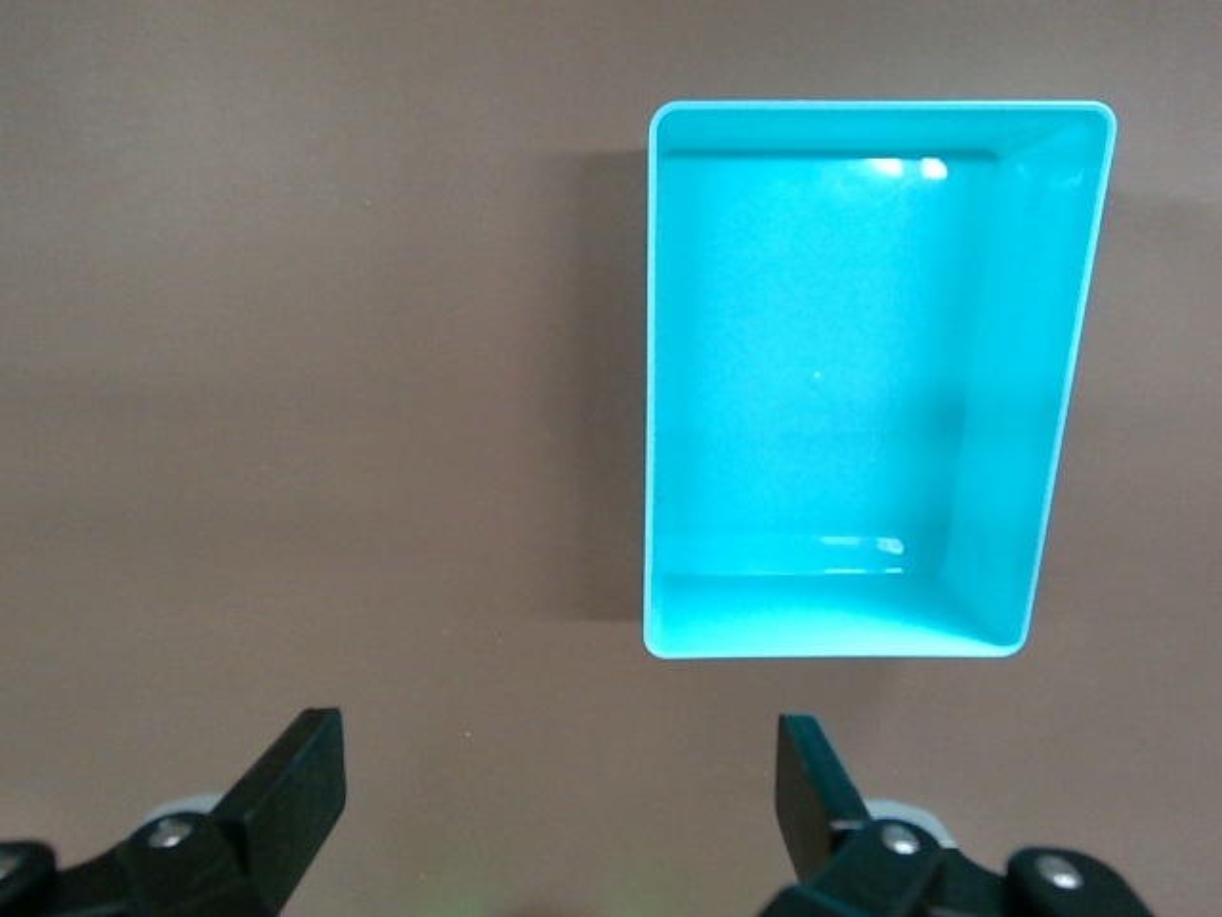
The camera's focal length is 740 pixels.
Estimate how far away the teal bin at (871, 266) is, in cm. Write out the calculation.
True size ≈ 25.7 cm
Edges: (649, 376), (1070, 381)
Size in the image = √((1070 − 649)² + (381 − 376)²) = 421 px
Distance from the camera = focal length × true size / size in the image = 740 × 25.7 / 421 = 45.2 cm
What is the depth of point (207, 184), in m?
0.482
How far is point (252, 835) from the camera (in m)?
0.113
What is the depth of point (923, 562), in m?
0.556
